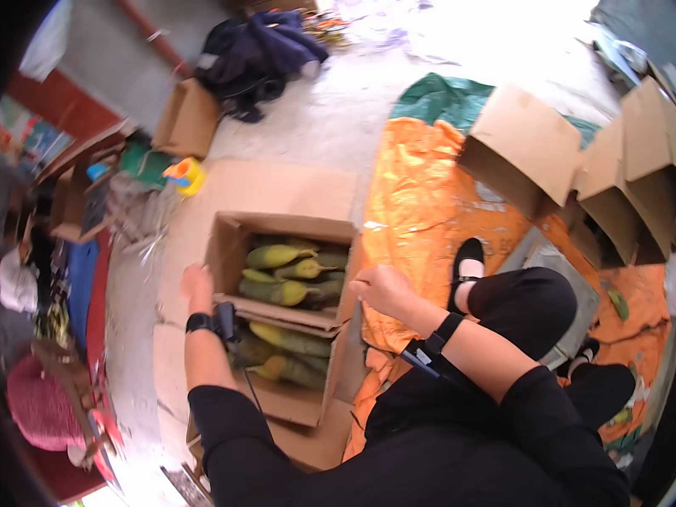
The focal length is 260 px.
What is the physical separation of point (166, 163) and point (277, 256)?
0.85 metres

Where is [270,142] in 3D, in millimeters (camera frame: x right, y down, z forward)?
(-263, -419, 907)

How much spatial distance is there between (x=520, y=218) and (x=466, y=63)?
767 mm

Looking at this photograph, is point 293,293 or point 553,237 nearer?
point 293,293

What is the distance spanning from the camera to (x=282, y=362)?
23.60 inches

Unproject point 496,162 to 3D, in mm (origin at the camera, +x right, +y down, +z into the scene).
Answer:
(519, -308, 712)

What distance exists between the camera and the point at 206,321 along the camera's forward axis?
392mm

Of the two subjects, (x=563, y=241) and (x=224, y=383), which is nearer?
(x=224, y=383)

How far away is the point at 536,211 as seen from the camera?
0.70 meters

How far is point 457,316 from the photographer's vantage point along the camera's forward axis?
32.4 centimetres

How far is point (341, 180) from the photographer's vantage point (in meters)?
0.82

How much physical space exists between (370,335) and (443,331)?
1.473ft

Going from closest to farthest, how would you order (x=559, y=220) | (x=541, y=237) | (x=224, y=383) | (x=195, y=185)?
1. (x=224, y=383)
2. (x=541, y=237)
3. (x=559, y=220)
4. (x=195, y=185)

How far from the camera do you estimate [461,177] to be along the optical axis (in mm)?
754

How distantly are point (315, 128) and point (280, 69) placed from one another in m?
0.32

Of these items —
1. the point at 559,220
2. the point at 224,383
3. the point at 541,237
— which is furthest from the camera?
the point at 559,220

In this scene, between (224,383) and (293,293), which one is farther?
(293,293)

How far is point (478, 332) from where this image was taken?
0.28 metres

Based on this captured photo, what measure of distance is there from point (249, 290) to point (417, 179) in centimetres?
60.0

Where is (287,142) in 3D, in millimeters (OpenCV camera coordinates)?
(-195, -410, 892)

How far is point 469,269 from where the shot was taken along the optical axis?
65.4 cm

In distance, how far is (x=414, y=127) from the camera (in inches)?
30.92

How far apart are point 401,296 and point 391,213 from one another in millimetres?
469
